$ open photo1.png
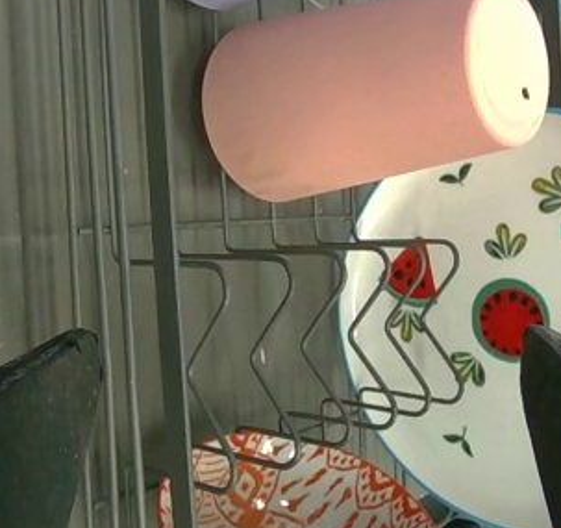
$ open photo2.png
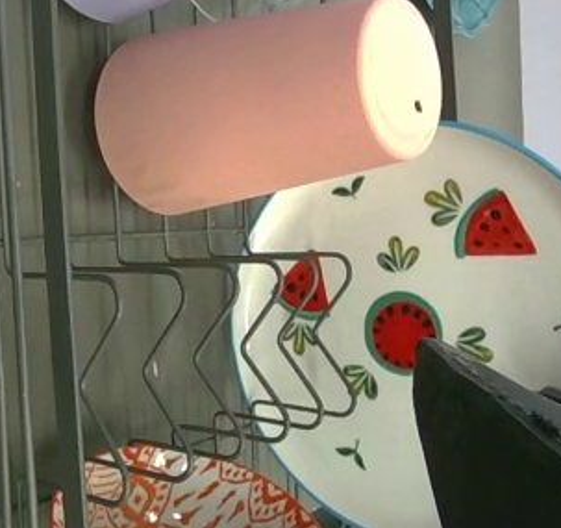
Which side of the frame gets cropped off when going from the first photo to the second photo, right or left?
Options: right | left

left

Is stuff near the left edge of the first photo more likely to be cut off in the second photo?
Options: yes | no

yes

